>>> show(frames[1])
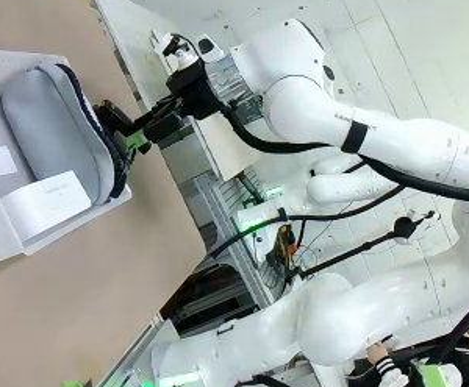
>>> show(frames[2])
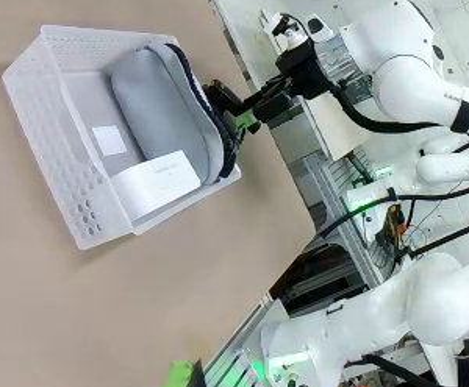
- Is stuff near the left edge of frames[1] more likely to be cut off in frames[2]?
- no
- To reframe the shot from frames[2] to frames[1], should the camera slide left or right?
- right
